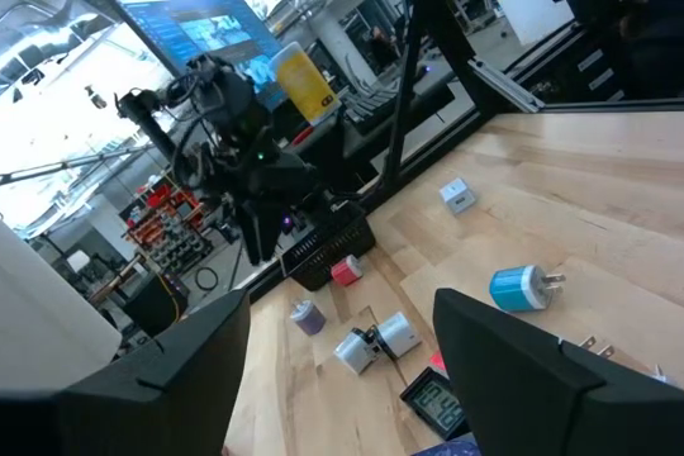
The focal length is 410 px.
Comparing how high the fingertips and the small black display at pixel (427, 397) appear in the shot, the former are higher.
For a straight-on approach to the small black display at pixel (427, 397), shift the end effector 8.0 centimeters to the right and 16.4 centimeters down.
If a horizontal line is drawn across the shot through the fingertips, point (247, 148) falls above it.
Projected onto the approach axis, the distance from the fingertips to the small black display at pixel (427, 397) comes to 14.8 centimeters.
